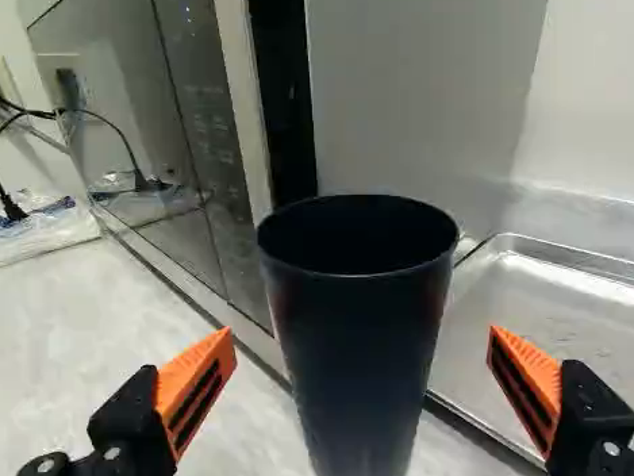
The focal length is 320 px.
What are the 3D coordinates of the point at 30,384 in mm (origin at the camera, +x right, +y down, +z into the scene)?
(-243, 126, 295)

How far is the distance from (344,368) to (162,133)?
8.12 inches

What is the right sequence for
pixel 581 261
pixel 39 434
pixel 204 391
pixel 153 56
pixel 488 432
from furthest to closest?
pixel 581 261, pixel 39 434, pixel 153 56, pixel 488 432, pixel 204 391

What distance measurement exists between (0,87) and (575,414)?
79.9 cm

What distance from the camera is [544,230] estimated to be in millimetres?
419

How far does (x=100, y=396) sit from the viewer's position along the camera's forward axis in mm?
277

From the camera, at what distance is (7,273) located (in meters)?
0.48

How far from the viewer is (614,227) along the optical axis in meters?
0.36

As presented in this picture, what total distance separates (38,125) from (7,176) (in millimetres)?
103

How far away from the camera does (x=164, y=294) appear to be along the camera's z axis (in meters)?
0.41

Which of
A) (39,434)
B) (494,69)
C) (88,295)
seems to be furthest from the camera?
(88,295)

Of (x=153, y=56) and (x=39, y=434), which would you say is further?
(x=39, y=434)

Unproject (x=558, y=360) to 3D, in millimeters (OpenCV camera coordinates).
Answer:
(217, 110, 258)

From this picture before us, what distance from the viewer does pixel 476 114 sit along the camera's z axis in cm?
28.7

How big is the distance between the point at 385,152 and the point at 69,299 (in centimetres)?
41.0

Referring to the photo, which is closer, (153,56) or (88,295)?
(153,56)

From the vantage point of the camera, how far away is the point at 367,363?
0.12 metres

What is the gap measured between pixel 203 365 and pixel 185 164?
5.54 inches

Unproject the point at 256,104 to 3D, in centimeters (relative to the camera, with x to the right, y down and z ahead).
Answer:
(-2.6, -5.8, 15.2)

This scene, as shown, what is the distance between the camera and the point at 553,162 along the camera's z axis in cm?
40.3

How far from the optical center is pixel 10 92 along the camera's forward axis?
22.65 inches

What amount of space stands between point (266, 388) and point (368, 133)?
8.39 inches
